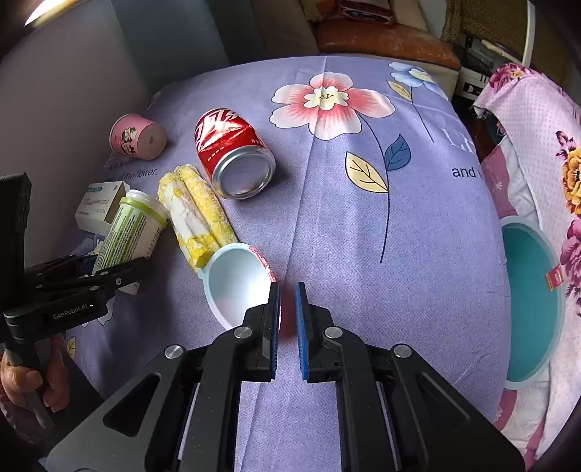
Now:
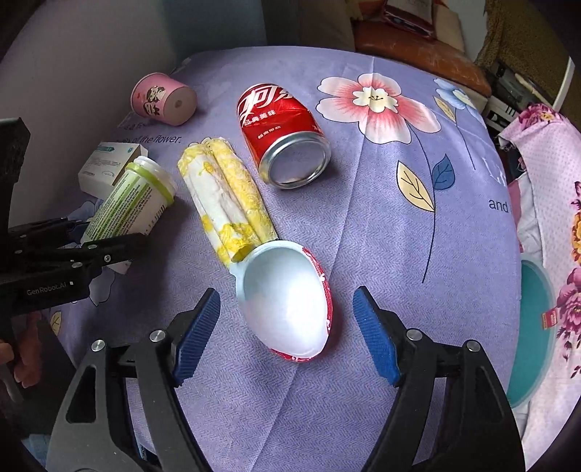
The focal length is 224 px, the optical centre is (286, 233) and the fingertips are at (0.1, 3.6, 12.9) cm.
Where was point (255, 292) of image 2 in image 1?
[222, 291]
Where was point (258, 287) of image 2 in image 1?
[223, 287]
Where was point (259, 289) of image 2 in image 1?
[224, 288]
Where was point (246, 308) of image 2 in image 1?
[213, 304]
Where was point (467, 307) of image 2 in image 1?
[438, 281]
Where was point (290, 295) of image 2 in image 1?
[250, 290]
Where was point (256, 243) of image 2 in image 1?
[215, 249]
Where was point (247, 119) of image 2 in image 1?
[201, 145]
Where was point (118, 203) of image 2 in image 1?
[119, 234]
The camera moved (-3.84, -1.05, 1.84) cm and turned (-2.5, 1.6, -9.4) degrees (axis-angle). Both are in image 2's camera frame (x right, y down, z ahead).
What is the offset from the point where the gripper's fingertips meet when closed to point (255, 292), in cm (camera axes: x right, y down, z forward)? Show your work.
Same point in image 1: (222, 291)
Lens distortion: too large to triangulate
Depth by eye: about 13.1 cm
Right of the camera = (x - centre x) * depth / focal length = (255 - 286) * 13.1 / 224 = -1.8 cm
Down from the camera = (y - centre y) * depth / focal length = (292 - 233) * 13.1 / 224 = 3.5 cm
From the fingertips = (right, down, depth) - fingertips = (-1.8, 3.5, 13.1) - (0.1, 3.6, 12.9) = (-1.9, -0.1, 0.2) cm
Between the fingers? yes
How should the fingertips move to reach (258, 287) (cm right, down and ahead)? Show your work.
Same point in image 1: (223, 287)
Lens distortion: too large to triangulate
Depth by eye: about 13.2 cm
Right of the camera = (x - centre x) * depth / focal length = (258 - 286) * 13.2 / 224 = -1.6 cm
Down from the camera = (y - centre y) * depth / focal length = (287 - 233) * 13.2 / 224 = 3.2 cm
From the fingertips = (right, down, depth) - fingertips = (-1.6, 3.2, 13.2) - (0.1, 3.6, 12.9) = (-1.7, -0.4, 0.3) cm
Between the fingers? yes
